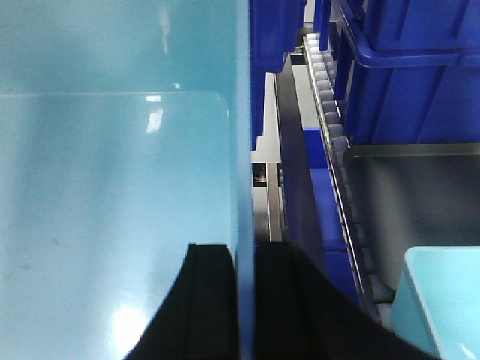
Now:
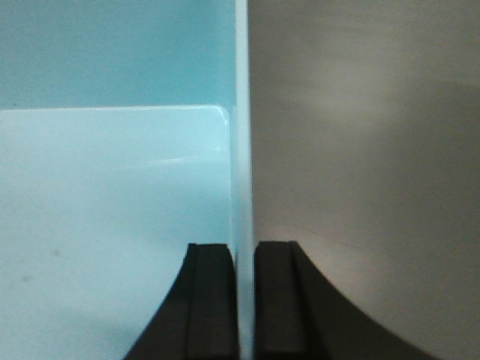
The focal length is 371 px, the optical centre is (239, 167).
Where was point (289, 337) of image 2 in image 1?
on the gripper
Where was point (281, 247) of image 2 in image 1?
on the gripper
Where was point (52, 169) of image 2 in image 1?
[38, 190]
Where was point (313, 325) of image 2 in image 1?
on the gripper
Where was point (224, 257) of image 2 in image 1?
on the gripper
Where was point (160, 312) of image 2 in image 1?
on the gripper
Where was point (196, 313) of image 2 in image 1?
on the gripper
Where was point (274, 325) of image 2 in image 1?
on the gripper
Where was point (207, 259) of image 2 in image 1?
on the gripper
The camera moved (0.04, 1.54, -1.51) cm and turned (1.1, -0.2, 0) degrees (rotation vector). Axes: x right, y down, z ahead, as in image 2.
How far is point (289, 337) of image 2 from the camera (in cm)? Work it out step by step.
Same point in image 1: it moves with the camera, so can't triangulate
Depth by eye ≈ 7.2 cm
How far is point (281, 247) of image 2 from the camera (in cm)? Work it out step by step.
Same point in image 1: it moves with the camera, so can't triangulate
Depth by eye ≈ 10.9 cm
